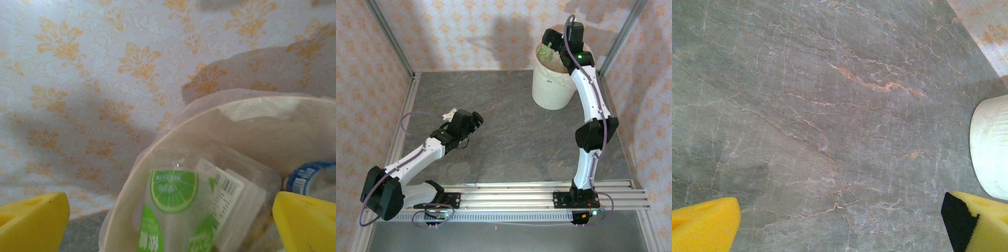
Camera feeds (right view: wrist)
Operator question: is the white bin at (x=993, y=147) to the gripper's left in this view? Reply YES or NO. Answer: NO.
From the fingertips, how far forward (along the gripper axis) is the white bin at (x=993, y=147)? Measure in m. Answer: 0.254m along the approach axis.
